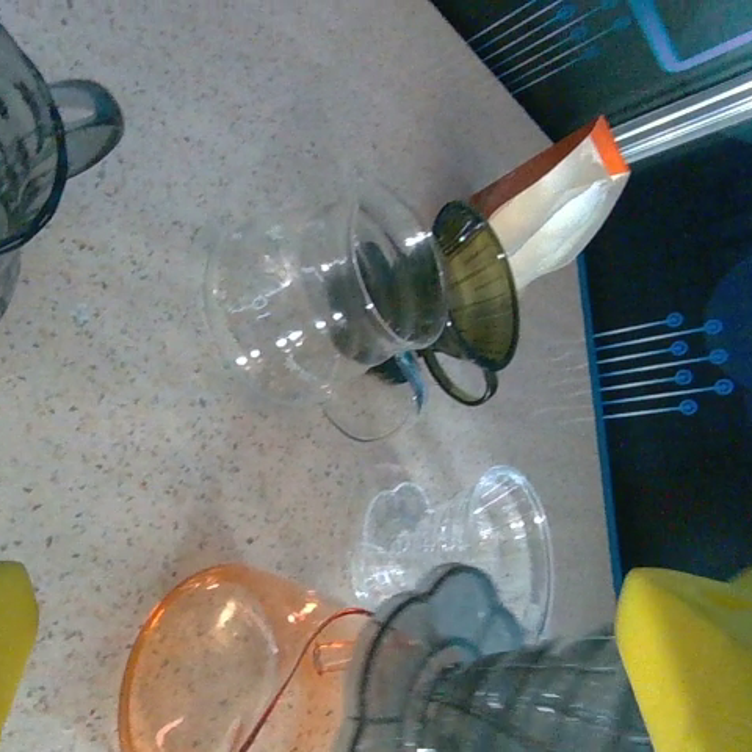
### fingertips to the dark olive dripper at (472,306), forward component along the gripper's axis only, in cm?
32.7

### Which way should the end effector shift to line up with the dark olive dripper at (472,306), left or right?
right

